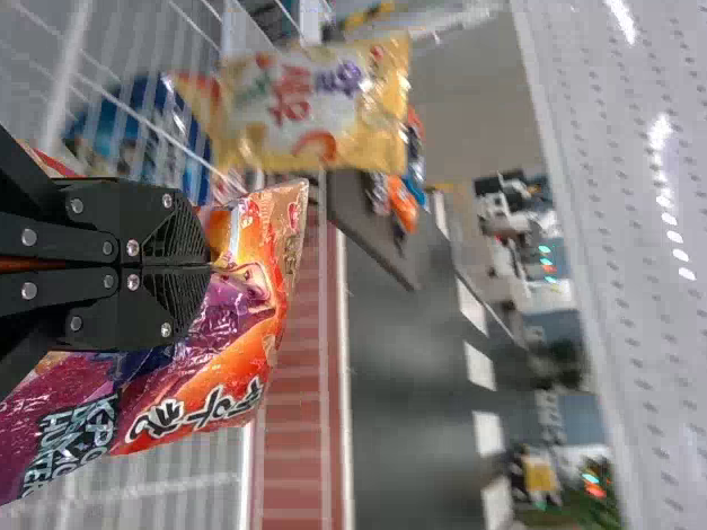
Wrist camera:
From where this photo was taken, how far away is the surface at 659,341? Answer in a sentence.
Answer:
I'd estimate 32.9 cm.
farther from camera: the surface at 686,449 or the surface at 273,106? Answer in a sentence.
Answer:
The surface at 273,106 is the farther one.
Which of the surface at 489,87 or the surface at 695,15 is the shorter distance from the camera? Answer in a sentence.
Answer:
The surface at 695,15 is closest.
